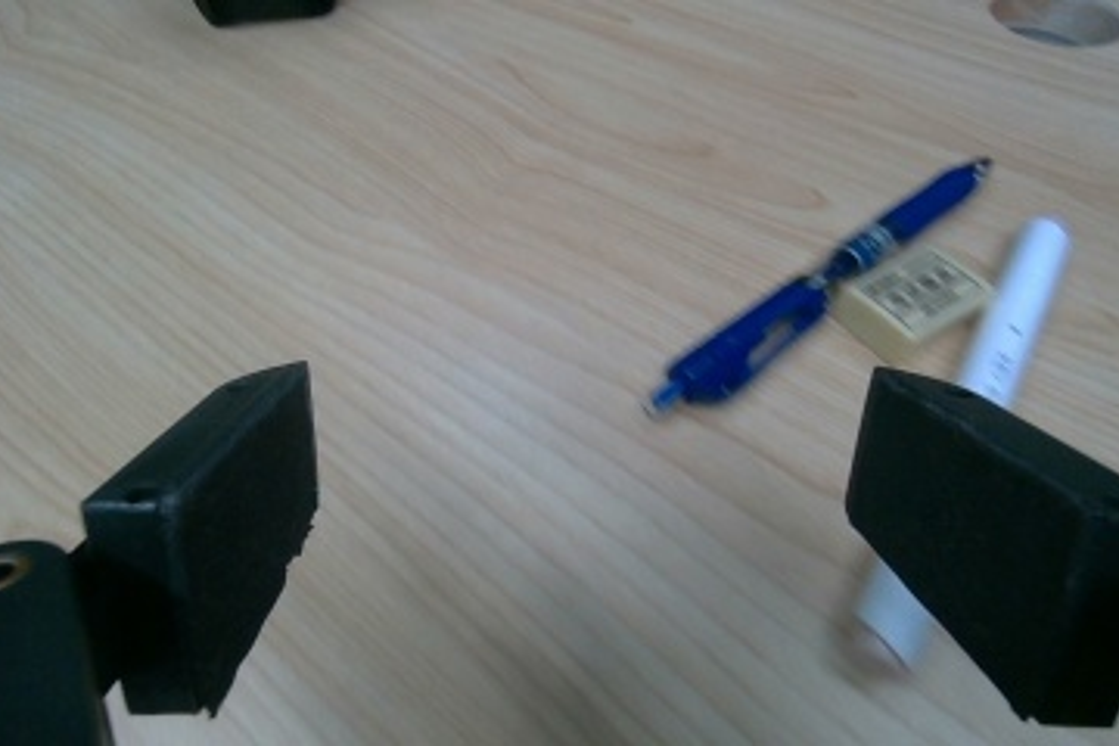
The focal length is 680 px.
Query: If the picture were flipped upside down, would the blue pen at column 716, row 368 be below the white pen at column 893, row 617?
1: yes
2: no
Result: 1
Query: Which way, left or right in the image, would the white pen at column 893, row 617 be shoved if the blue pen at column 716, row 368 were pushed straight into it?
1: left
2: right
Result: 2
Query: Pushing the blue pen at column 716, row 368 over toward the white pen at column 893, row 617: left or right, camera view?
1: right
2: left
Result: 1
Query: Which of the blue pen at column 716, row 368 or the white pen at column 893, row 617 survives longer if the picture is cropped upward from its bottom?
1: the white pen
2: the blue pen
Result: 2
